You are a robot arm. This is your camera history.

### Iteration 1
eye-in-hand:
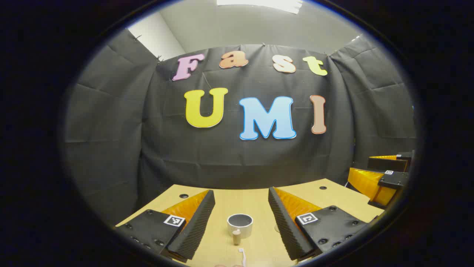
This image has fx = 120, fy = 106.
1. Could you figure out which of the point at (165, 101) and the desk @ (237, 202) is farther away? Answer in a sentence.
Between the desk @ (237, 202) and the point at (165, 101), the one that lies farther from the camera is the point at (165, 101).
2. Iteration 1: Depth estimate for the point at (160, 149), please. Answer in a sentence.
The camera is separated from the point at (160, 149) by 29.1 inches.

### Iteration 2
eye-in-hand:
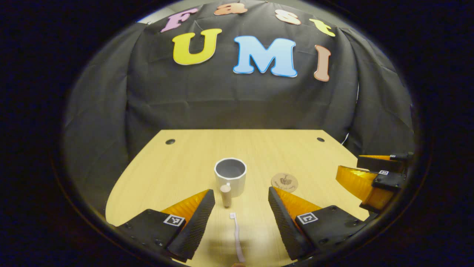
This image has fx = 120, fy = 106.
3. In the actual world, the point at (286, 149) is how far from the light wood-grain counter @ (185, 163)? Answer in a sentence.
A straight line from the point at (286, 149) to the light wood-grain counter @ (185, 163) would be 17.7 inches long.
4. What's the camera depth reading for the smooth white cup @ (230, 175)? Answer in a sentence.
The range from the camera to the smooth white cup @ (230, 175) is 12.7 inches.
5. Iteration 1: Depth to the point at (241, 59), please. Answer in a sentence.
From the lens, the point at (241, 59) is about 27.5 inches away.
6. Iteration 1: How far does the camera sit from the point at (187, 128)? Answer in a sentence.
The camera is separated from the point at (187, 128) by 28.8 inches.

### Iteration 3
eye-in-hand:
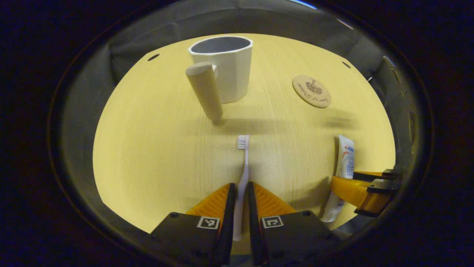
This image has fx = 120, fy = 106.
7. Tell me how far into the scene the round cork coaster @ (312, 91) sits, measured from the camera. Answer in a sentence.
Measured from the camera, the round cork coaster @ (312, 91) is 7.3 inches away.
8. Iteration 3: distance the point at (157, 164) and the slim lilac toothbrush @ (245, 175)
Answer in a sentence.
The straight-line distance between the point at (157, 164) and the slim lilac toothbrush @ (245, 175) is 5.3 inches.

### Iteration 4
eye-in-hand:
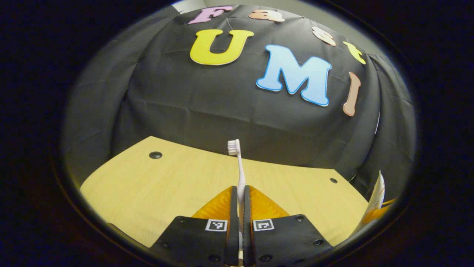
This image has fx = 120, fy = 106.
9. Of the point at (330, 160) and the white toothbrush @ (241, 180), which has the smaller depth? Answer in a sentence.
Of the two, the point at (330, 160) and the white toothbrush @ (241, 180), the one nearest the camera is the white toothbrush @ (241, 180).
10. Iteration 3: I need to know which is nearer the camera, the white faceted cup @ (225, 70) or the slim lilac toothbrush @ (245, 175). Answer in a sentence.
Of the white faceted cup @ (225, 70) and the slim lilac toothbrush @ (245, 175), the lower depth value goes to the white faceted cup.

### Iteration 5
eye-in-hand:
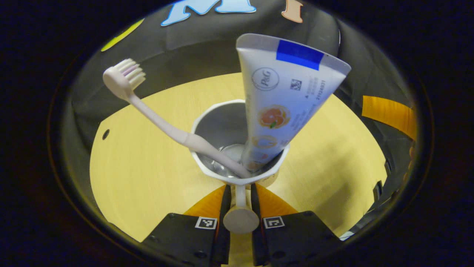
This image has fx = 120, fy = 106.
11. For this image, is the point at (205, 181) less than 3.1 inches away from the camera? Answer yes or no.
no
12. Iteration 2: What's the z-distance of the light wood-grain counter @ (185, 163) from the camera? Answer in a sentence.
In camera coordinates, the light wood-grain counter @ (185, 163) has a depth of 16.6 inches.

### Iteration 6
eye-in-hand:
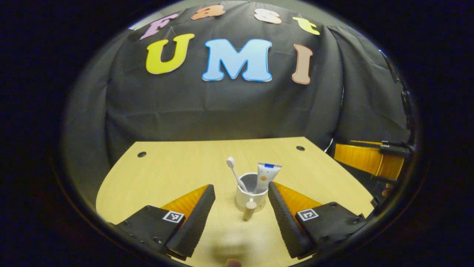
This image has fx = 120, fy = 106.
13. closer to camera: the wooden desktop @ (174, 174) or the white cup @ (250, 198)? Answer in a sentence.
Between the wooden desktop @ (174, 174) and the white cup @ (250, 198), the lens is nearest to the white cup.
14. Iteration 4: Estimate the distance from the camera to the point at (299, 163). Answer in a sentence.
Measured from the camera, the point at (299, 163) is 23.6 inches away.
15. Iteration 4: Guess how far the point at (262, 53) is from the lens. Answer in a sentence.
The z-distance from the camera to the point at (262, 53) is 16.8 inches.
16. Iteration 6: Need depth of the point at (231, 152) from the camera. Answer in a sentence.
The distance between the lens and the point at (231, 152) is 21.4 inches.
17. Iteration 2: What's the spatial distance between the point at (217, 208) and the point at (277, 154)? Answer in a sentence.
Measured point to point, the point at (217, 208) and the point at (277, 154) are 13.6 inches apart.
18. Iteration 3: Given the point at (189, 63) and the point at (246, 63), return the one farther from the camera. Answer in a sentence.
Comparing the point at (246, 63) and the point at (189, 63), the more distant object is the point at (189, 63).
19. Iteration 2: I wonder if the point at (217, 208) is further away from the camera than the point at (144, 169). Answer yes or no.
no
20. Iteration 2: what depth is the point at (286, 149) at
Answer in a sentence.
The estimated depth of the point at (286, 149) from the camera is 20.7 inches.
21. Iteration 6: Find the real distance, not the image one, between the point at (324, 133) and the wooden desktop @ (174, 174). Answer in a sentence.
In the real scene, the point at (324, 133) and the wooden desktop @ (174, 174) are separated by 35.9 inches, point to point.
